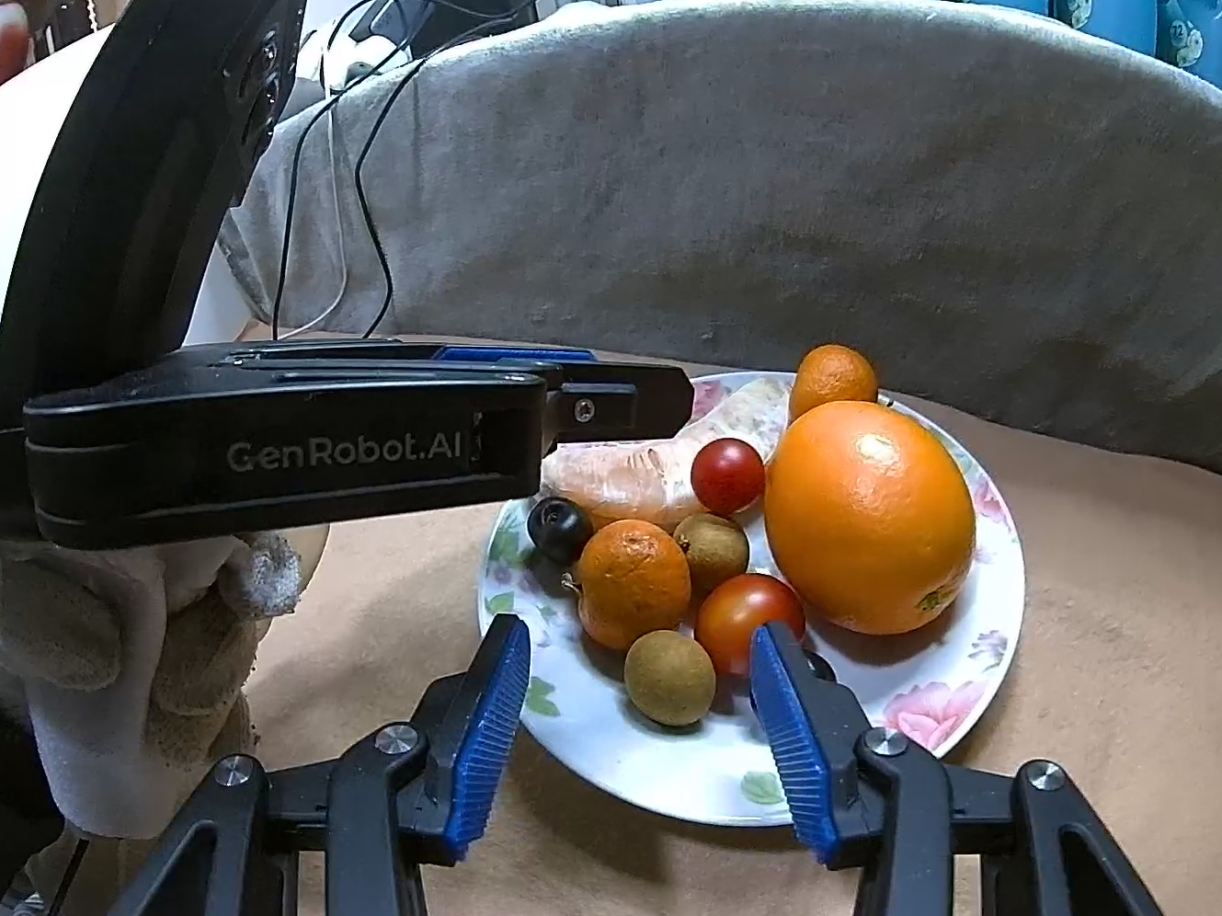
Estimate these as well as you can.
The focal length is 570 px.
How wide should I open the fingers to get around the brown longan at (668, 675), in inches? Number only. 1.0
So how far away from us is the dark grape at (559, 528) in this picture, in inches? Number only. 7.1
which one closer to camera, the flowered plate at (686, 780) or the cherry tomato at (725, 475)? flowered plate
